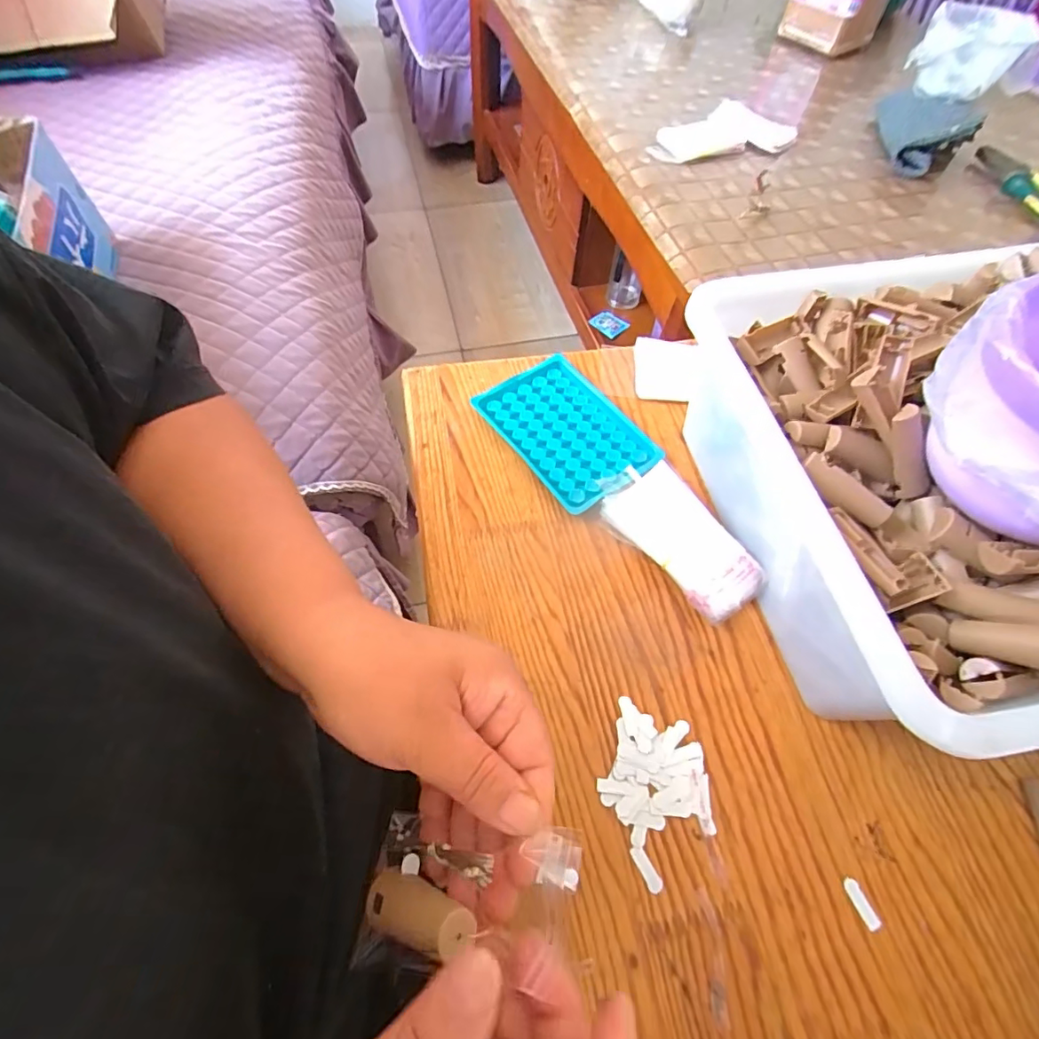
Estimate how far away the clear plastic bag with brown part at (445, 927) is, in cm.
19.3
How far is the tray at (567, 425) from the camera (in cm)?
41.2
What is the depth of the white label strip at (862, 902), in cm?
26.7
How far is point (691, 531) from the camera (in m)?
0.342
